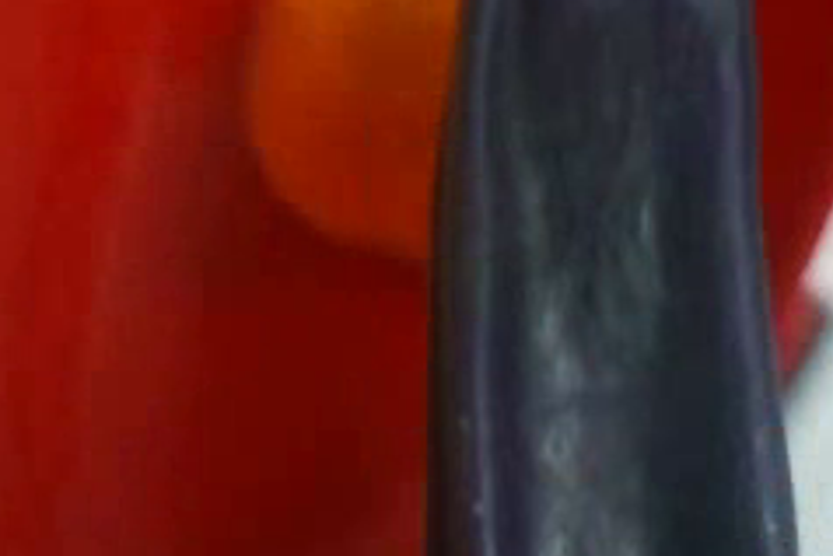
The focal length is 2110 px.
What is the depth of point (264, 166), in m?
0.292
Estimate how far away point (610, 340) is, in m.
0.174
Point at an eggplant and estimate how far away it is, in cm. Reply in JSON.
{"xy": [614, 508], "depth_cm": 16.9}
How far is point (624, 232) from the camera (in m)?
0.177
